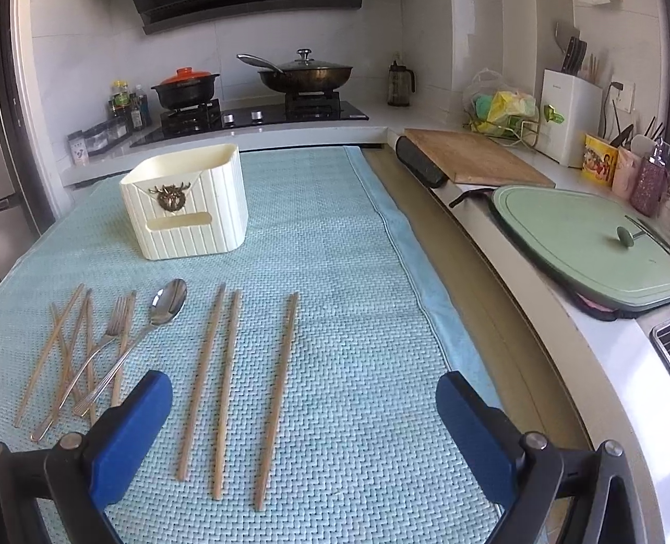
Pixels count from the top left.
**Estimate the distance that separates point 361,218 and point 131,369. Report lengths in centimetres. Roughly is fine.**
Around 37 centimetres, point to point.

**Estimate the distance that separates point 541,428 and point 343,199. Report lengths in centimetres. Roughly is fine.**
Around 46 centimetres, point to point.

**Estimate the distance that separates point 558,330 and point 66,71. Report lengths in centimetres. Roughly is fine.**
Around 138 centimetres, point to point.

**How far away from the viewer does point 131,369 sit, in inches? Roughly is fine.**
That's 10 inches.

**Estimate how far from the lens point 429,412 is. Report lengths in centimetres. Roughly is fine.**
Close to 24 centimetres.

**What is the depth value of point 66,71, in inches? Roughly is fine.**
Point 66,71 sits about 25 inches away.

